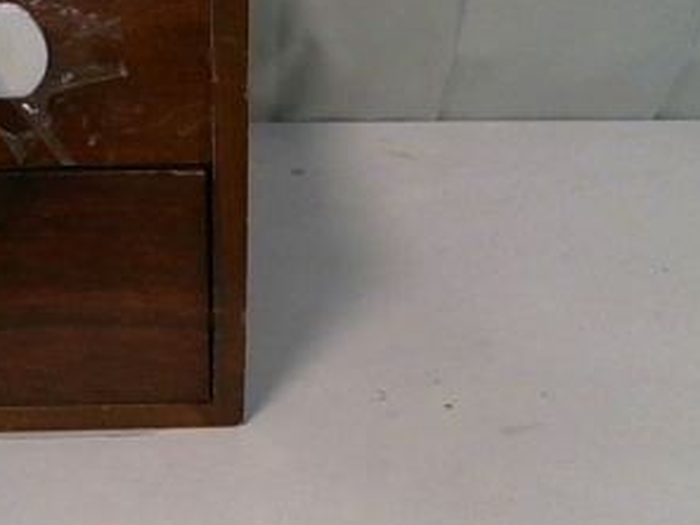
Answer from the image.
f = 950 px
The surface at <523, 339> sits 18.4 in from the camera.
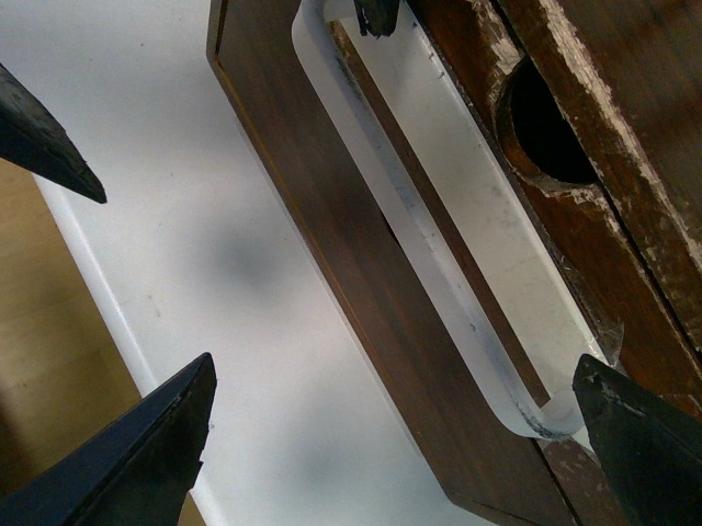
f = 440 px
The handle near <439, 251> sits 5.3 in from the camera.
